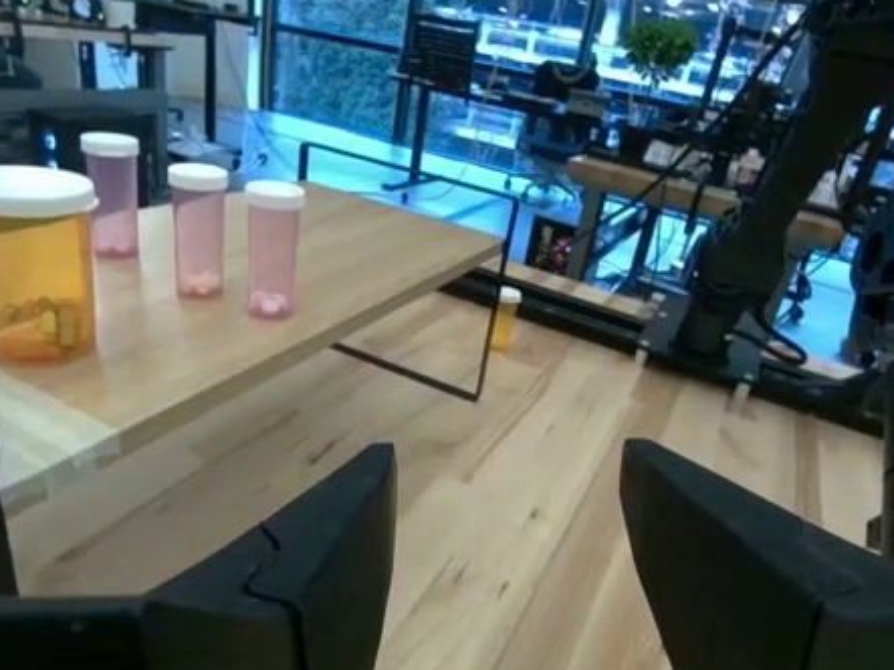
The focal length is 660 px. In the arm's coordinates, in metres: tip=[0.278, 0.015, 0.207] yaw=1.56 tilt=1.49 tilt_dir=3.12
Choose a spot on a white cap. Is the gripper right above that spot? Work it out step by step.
White cap: pixel (1, 190)
Where the gripper would land: below the picture
Error right in the picture ≈ -0.164 m
Error up in the picture ≈ 0.131 m
Picture right, in the arm's axes = (cos(yaw), sin(yaw)) = (cos(1.56), sin(1.56)) = (0.011, 1.000)
Picture up, in the arm's axes = (-sin(yaw), cos(yaw)) = (-1.000, 0.011)
Move = error right · picture right + error up · picture up = -0.164 · (0.011, 1.000) + 0.131 · (-1.000, 0.011) = (-0.133, -0.163) m
Goal = tip + move = (0.278, 0.015) + (-0.133, -0.163) = (0.145, -0.148) m
Distance to move = √((-0.133)² + (-0.163)²) = 0.210 m
Lined up (within 0.02 m)? 0.210 ≥ 0.02, so no
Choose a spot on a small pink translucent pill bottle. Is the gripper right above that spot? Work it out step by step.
Small pink translucent pill bottle: pixel (273, 196)
Where the gripper would land: below the picture
Error right in the picture ≈ -0.089 m
Error up in the picture ≈ 0.204 m
Picture right, in the arm's axes = (cos(yaw), sin(yaw)) = (cos(1.56), sin(1.56)) = (0.011, 1.000)
Picture up, in the arm's axes = (-sin(yaw), cos(yaw)) = (-1.000, 0.011)
Move = error right · picture right + error up · picture up = -0.089 · (0.011, 1.000) + 0.204 · (-1.000, 0.011) = (-0.205, -0.087) m
Goal = tip + move = (0.278, 0.015) + (-0.205, -0.087) = (0.073, -0.072) m
Distance to move = √((-0.205)² + (-0.087)²) = 0.223 m
Lined up (within 0.02 m)? 0.223 ≥ 0.02, so no
